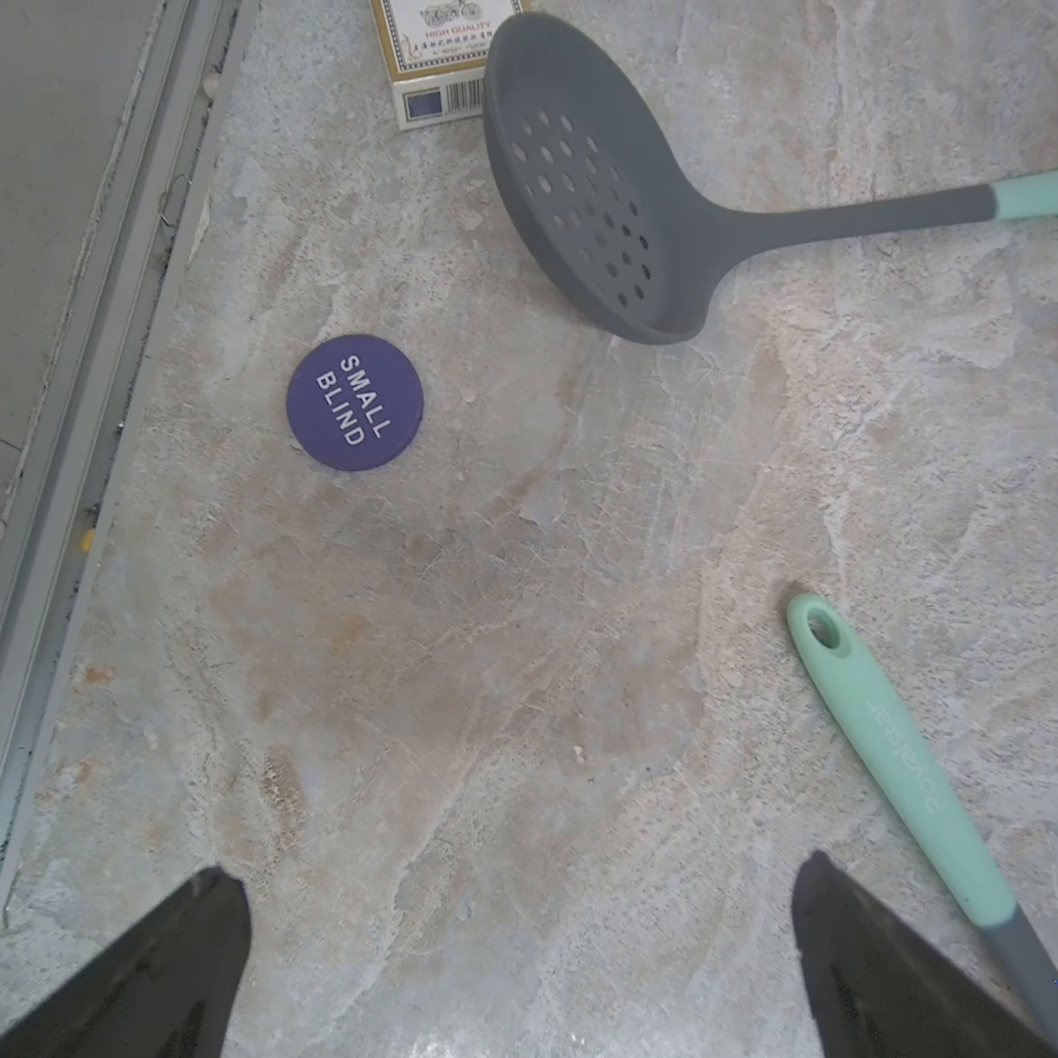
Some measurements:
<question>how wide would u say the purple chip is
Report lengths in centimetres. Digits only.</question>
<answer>4.8</answer>
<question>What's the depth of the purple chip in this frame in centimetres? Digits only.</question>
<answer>20.6</answer>
